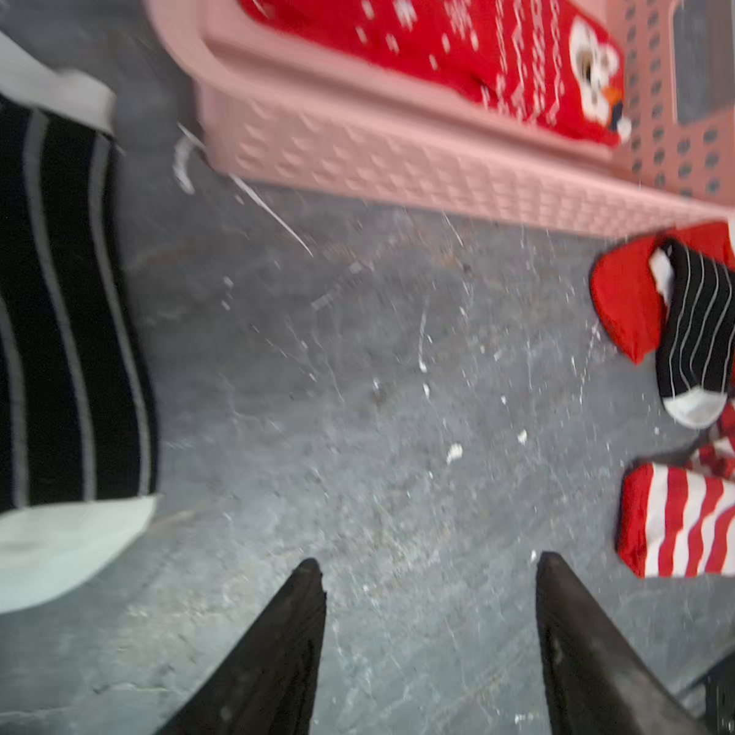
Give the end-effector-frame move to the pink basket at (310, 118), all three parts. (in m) left by 0.037 metres / up by 0.091 metres / forward by 0.082 metres
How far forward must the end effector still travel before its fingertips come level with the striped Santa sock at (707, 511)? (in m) about 0.171 metres
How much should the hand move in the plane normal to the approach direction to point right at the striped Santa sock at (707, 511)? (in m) right by 0.217 metres / down by 0.162 metres
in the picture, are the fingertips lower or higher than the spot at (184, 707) higher
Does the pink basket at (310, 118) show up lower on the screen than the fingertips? no
